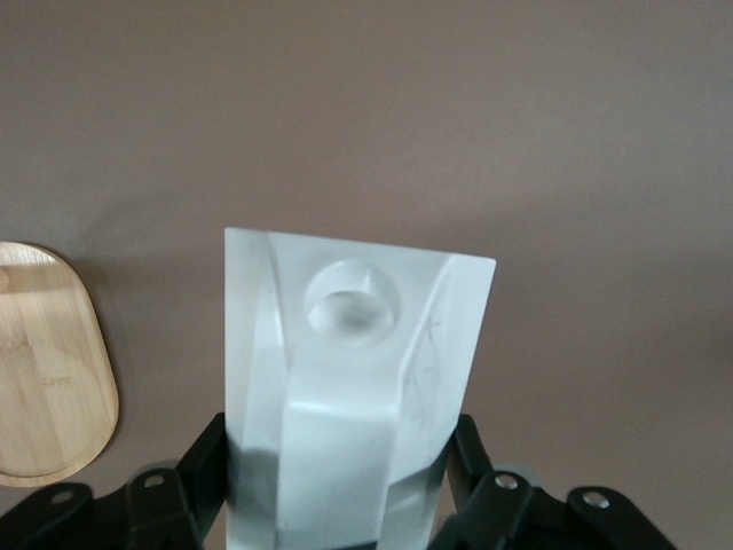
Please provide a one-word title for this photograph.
Gripping
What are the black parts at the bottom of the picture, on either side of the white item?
Gripper fingers
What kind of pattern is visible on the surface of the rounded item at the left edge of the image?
Wood grain
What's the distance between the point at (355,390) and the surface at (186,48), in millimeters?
The distance is about 409 millimetres.
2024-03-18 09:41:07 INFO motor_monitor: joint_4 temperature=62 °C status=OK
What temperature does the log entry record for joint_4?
The log entry records a temperature of 62 °C for joint_4.
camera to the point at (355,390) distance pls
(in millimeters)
Approximately 106 millimetres.
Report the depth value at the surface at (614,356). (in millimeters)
Roughly 528 millimetres.
